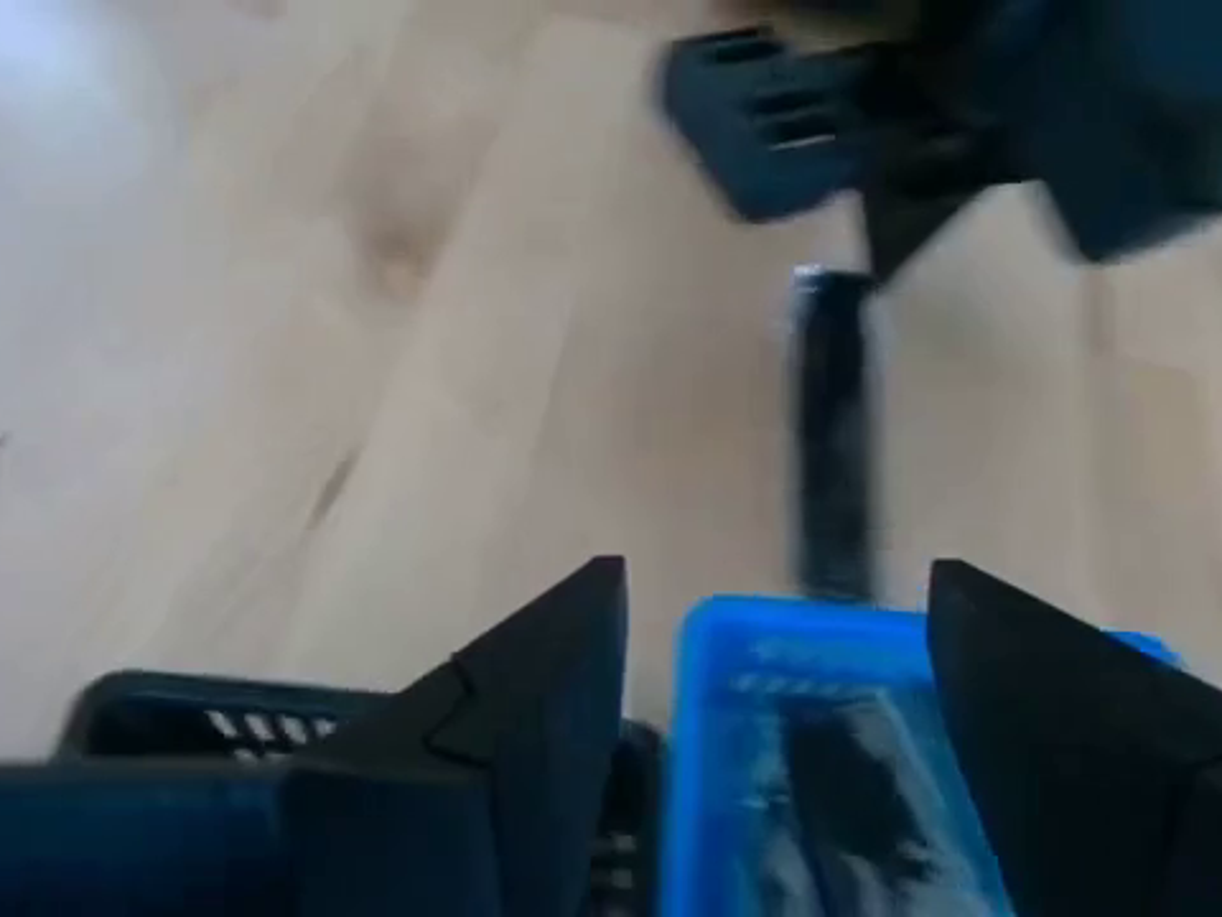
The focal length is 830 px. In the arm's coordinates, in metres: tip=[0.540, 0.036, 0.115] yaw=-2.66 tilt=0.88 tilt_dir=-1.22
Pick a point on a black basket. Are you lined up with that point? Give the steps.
Black basket: pixel (148, 714)
Where the gripper would land, going straight down: (706, 711)
Gap right in the image ≈ -0.105 m
Gap up in the image ≈ -0.005 m
Image right, in the arm's axes = (cos(yaw), sin(yaw)) = (cos(-2.66), sin(-2.66)) = (-0.886, -0.463)
Image up, in the arm's axes = (-sin(yaw), cos(yaw)) = (0.463, -0.886)
Move = gap right * image right + gap up * image up = -0.105 * (-0.886, -0.463) + (-0.005) * (0.463, -0.886) = (0.091, 0.053) m
Target = tip + move = (0.540, 0.036) + (0.091, 0.053) = (0.631, 0.089) m
Length of the move = sqrt(0.091^2 + 0.053^2) = 0.105 m
Lined up (within 0.02 m)? 0.105 >= 0.02, so no
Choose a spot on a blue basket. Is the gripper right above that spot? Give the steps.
Blue basket: pixel (767, 648)
Where the gripper would land, going straight down: (706, 711)
Gap right in the image ≈ 0.015 m
Gap up in the image ≈ 0.015 m
Image right, in the arm's axes = (cos(yaw), sin(yaw)) = (cos(-2.66), sin(-2.66)) = (-0.886, -0.463)
Image up, in the arm's axes = (-sin(yaw), cos(yaw)) = (0.463, -0.886)
Move = gap right * image right + gap up * image up = 0.015 * (-0.886, -0.463) + 0.015 * (0.463, -0.886) = (-0.006, -0.020) m
Target = tip + move = (0.540, 0.036) + (-0.006, -0.020) = (0.534, 0.016) m
Length of the move = sqrt((-0.006)^2 + (-0.020)^2) = 0.021 m
Lined up (within 0.02 m)? 0.021 >= 0.02, so no
